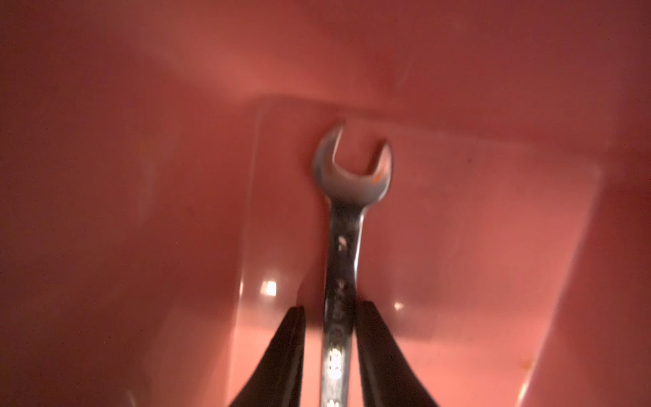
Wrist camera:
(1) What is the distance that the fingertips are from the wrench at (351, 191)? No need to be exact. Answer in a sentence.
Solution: The wrench at (351, 191) lies roughly 5 centimeters from the fingertips.
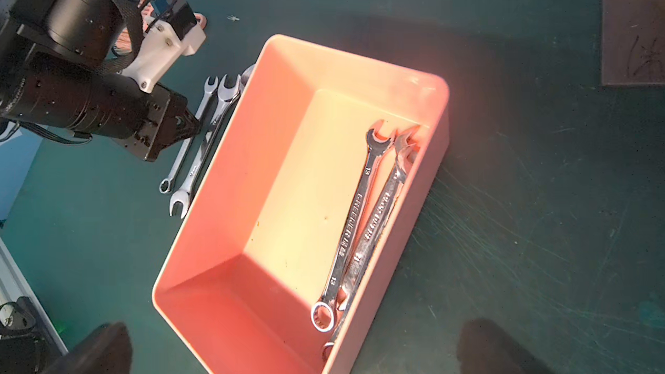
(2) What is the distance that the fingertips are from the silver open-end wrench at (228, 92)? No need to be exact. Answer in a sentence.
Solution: The silver open-end wrench at (228, 92) lies roughly 35 centimeters from the fingertips.
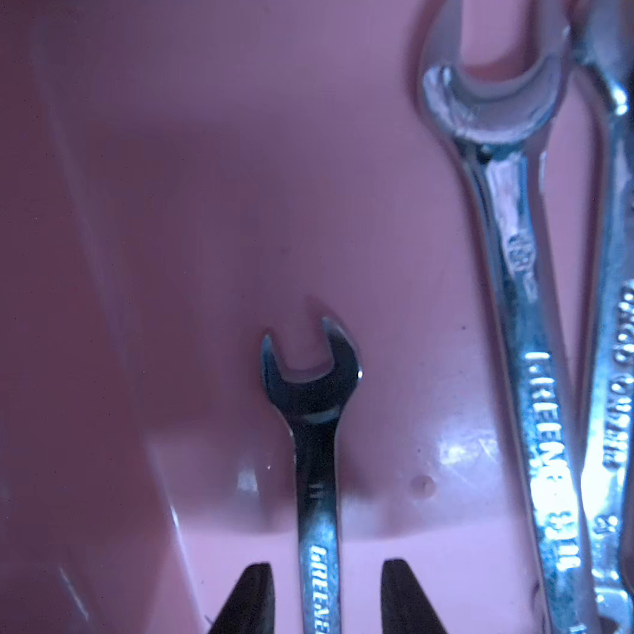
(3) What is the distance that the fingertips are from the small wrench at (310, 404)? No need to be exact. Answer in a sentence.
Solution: The small wrench at (310, 404) lies roughly 3 centimeters from the fingertips.
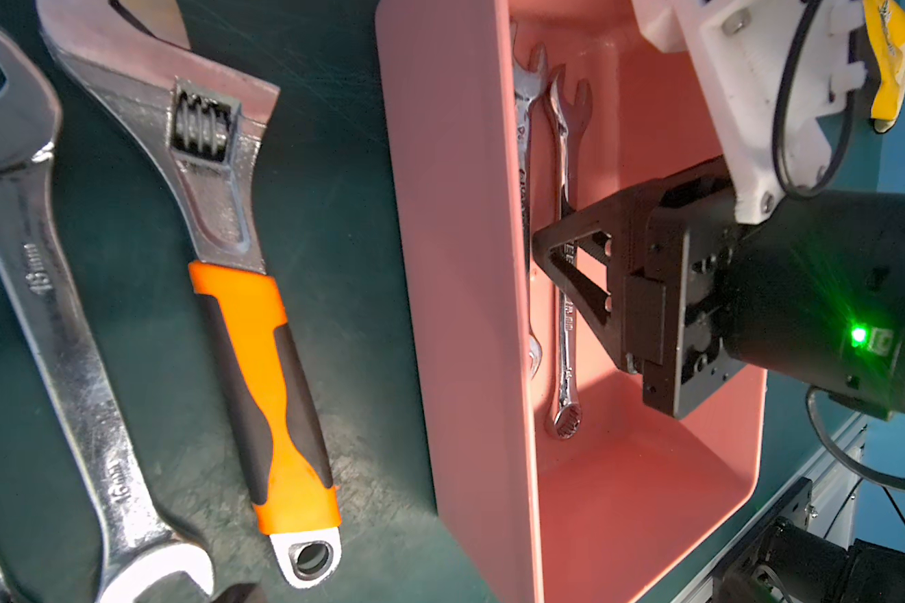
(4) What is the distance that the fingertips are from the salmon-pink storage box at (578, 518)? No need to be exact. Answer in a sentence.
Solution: The salmon-pink storage box at (578, 518) lies roughly 15 centimeters from the fingertips.
